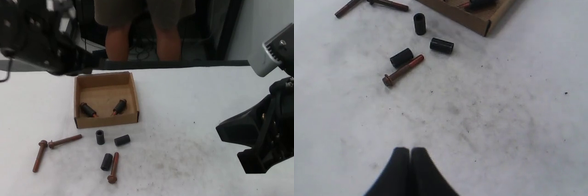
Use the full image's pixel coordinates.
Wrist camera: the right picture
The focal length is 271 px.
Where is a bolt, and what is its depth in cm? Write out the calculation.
Location: (404, 70)
Opposite edges: (383, 83), (423, 60)
Span in pixels = sqrt((423 - 383)**2 + (83 - 60)**2) = 46 px
Actual span ~ 7.3 cm
Distance = focal length * actual span / span in pixels = 271 * 7.3 / 46 = 43.0 cm
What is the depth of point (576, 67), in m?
0.390
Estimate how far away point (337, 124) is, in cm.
39.4
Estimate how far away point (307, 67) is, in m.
0.440
